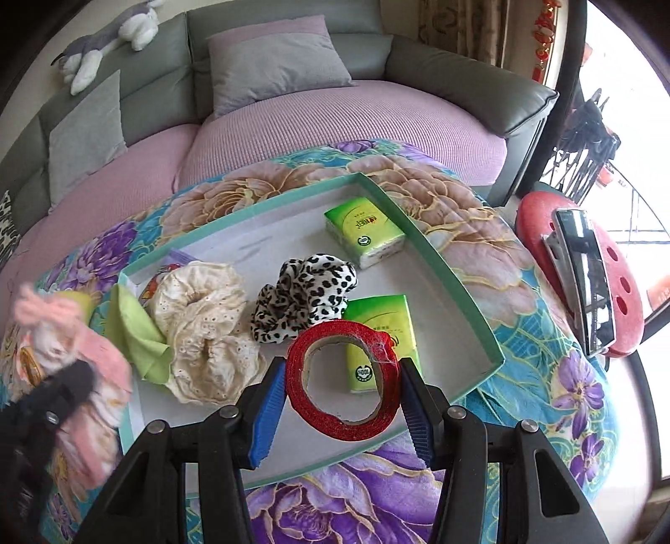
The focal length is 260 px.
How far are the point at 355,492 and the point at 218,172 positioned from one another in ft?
1.53

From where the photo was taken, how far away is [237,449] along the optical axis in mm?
65

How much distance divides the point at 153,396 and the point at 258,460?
0.566ft

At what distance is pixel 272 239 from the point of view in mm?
243

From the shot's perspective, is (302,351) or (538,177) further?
(538,177)

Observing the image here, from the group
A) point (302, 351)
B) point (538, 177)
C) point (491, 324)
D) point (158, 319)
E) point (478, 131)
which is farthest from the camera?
point (538, 177)

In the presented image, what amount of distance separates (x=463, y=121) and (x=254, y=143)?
48.8 centimetres

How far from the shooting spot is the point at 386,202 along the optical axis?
0.23m

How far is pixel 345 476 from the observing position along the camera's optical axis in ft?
0.47

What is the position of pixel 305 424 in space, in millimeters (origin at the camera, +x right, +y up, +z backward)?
(-24, -89, -160)

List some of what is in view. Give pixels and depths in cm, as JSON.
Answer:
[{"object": "leopard scrunchie", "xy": [306, 293], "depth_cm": 16.9}, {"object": "green cloth", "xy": [134, 327], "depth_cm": 14.2}, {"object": "red stool", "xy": [540, 222], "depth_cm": 26.9}, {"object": "cream scrunchie", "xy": [205, 327], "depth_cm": 15.7}, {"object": "red glitter tape roll", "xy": [377, 419], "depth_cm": 10.1}]

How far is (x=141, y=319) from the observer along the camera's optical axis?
0.15 m

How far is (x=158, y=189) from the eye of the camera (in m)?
0.38

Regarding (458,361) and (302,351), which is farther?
(458,361)

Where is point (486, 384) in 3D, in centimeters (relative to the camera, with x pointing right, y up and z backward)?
(11.1, -6.7, -16.4)

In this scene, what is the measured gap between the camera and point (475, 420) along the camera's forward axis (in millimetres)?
69

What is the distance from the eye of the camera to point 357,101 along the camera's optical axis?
0.47m

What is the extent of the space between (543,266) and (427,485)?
261 mm
